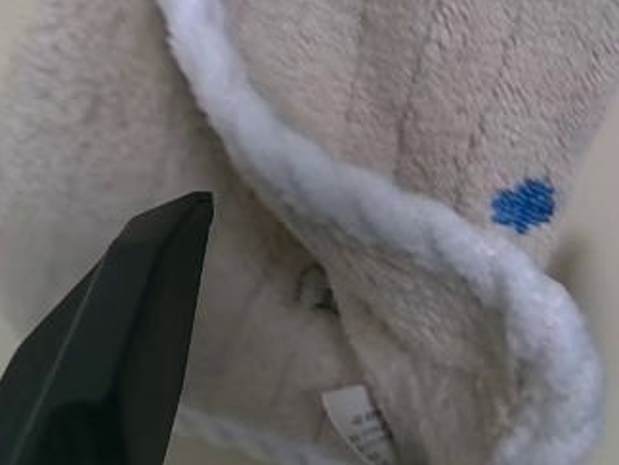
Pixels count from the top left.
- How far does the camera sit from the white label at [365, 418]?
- approximately 172 mm
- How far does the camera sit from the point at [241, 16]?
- approximately 153 mm
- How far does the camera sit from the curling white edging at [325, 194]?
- approximately 149 mm
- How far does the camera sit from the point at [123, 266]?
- approximately 103 mm
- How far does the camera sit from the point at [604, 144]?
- approximately 147 mm
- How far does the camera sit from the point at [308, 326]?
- approximately 163 mm
